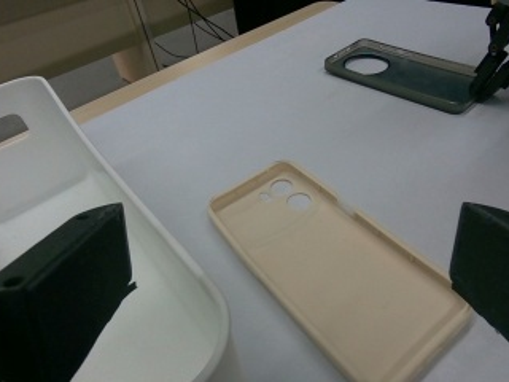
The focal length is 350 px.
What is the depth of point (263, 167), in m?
0.277
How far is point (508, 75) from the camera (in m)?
0.298
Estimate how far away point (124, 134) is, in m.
0.365
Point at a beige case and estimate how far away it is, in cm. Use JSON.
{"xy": [339, 269], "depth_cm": 20.9}
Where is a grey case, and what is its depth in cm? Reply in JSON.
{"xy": [403, 72], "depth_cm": 37.4}
